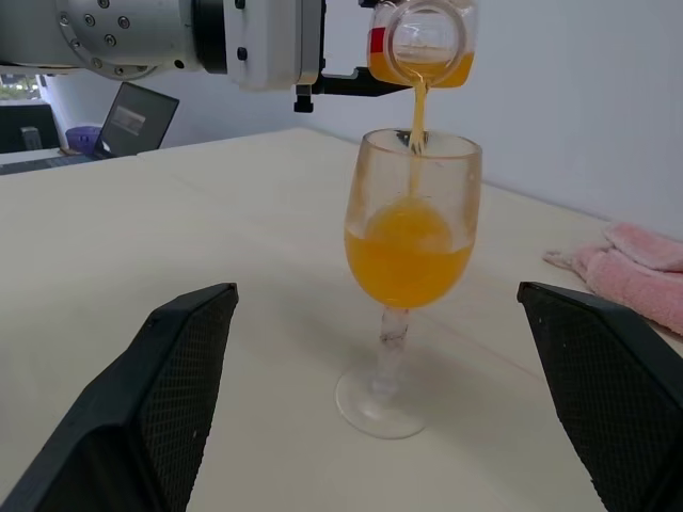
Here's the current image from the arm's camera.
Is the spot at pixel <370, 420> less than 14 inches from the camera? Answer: yes
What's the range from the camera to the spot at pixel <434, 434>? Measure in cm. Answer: 26 centimeters
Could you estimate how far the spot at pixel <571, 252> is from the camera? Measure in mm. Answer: 439 millimeters
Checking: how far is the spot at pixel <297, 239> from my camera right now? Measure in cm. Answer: 47 centimeters
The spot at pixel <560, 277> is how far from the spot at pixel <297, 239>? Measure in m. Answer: 0.28 meters
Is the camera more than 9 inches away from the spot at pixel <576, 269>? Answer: yes
